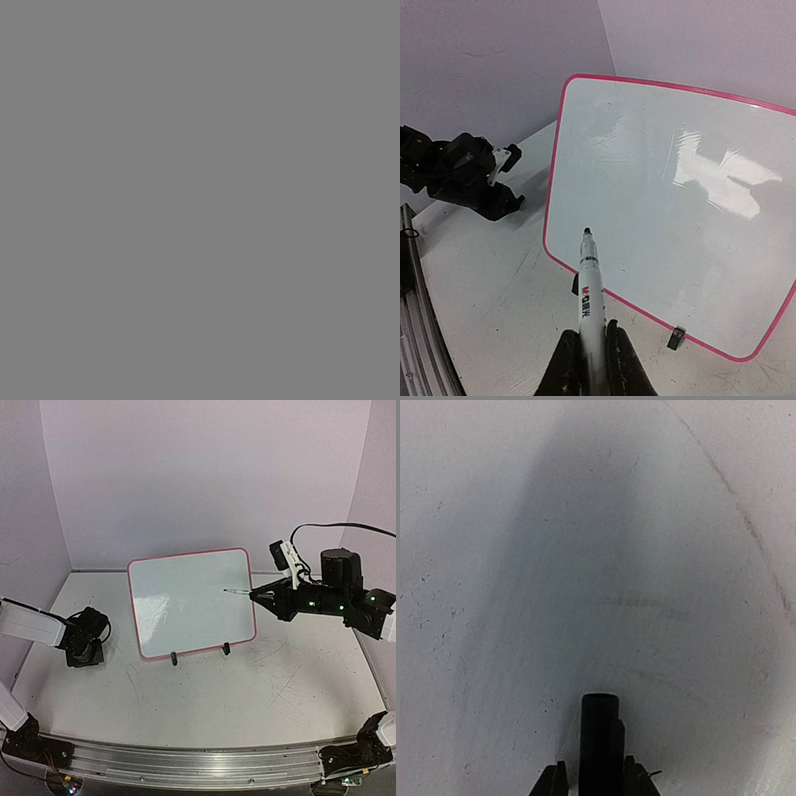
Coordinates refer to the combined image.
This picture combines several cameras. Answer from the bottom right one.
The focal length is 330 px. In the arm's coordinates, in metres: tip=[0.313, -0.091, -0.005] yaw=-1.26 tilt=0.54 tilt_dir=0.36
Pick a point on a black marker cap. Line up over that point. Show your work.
Black marker cap: pixel (600, 751)
Where the gripper would land: (598, 776)
Gap right in the picture ~ 0.000 m
Gap up in the picture ~ 0.009 m
Picture right, in the arm's axes = (cos(yaw), sin(yaw)) = (cos(-1.26), sin(-1.26)) = (0.306, -0.952)
Picture up, in the arm's axes = (-sin(yaw), cos(yaw)) = (0.952, 0.306)
Move = gap right * picture right + gap up * picture up = 0.000 * (0.306, -0.952) + 0.009 * (0.952, 0.306) = (0.009, 0.003) m
Goal = tip + move = (0.313, -0.091) + (0.009, 0.003) = (0.322, -0.088) m
Distance to move = sqrt(0.009**2 + 0.003**2) = 0.009 m
Lined up to begin with (within 0.02 m)? 0.009 < 0.02, so yes
